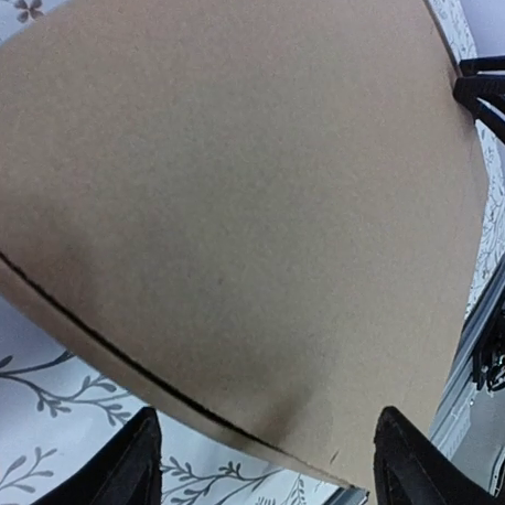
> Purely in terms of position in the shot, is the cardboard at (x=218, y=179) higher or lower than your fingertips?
Higher
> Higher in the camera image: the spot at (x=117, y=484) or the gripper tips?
The gripper tips
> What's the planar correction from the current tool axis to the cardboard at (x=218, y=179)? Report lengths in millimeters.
12 mm to the left, then 62 mm up
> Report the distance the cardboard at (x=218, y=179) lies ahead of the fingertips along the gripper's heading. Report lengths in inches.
Approx. 0.9 in
